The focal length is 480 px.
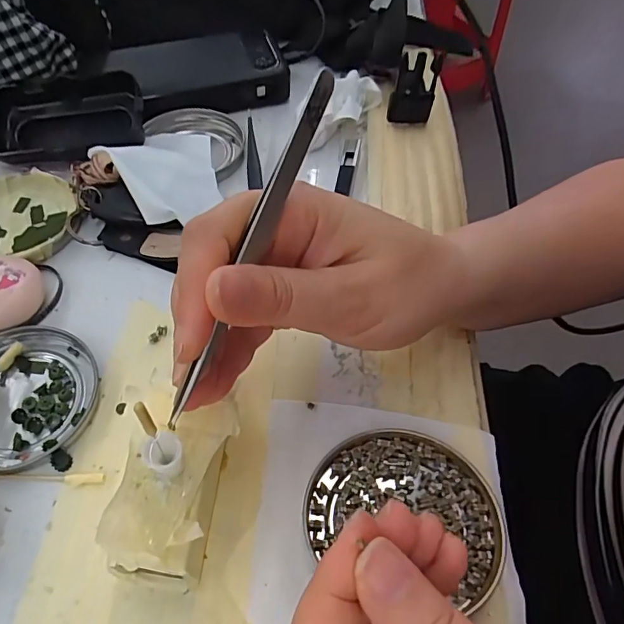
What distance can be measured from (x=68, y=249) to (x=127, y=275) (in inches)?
1.72

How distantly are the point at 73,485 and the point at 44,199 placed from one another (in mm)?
205

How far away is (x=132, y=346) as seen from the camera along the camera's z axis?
0.820ft

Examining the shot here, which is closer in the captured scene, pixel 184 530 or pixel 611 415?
pixel 184 530

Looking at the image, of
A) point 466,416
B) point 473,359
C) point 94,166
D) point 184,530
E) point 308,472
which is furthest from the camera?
point 94,166

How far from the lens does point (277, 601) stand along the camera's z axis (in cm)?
18.0

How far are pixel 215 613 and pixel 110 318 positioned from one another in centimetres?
16.2

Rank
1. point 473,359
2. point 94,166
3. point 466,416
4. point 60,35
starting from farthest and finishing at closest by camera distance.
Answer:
point 60,35, point 94,166, point 473,359, point 466,416

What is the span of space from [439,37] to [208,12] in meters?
0.206

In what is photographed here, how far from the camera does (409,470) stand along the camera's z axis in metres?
0.215

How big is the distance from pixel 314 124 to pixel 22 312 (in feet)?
0.599

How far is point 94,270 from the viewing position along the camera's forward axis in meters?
0.282

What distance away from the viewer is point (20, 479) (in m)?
0.200

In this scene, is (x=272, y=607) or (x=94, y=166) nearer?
(x=272, y=607)

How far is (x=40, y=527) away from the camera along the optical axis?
19.0cm

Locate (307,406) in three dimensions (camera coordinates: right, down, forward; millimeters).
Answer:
(-3, 47, 235)

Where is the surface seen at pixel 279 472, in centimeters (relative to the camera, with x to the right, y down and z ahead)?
(-1.5, 7.4, 21.4)

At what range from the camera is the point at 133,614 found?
175 millimetres

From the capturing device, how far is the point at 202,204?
0.306 metres

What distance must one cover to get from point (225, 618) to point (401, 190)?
10.50 inches

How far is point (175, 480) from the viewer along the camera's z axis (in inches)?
6.94

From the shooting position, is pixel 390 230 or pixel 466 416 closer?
pixel 390 230

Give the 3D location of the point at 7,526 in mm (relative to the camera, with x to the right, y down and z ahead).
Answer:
(-134, 94, 189)
